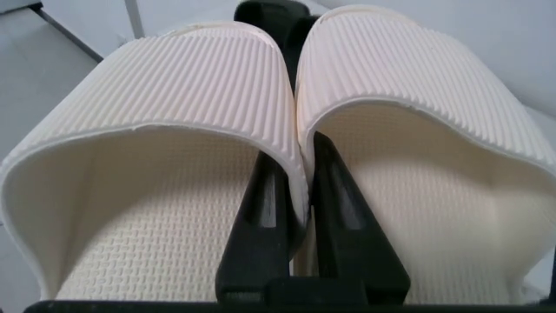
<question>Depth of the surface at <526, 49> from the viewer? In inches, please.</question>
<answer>That's 13.1in.</answer>
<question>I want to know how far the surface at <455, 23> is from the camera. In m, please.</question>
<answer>It's roughly 0.362m from the lens.</answer>
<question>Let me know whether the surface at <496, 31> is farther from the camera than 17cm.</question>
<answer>Yes</answer>
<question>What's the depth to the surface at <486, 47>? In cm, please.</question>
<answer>35.6cm from the camera.</answer>
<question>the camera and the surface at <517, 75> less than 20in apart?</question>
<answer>Yes</answer>
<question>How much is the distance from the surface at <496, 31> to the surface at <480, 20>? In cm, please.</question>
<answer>They're about 2.3cm apart.</answer>
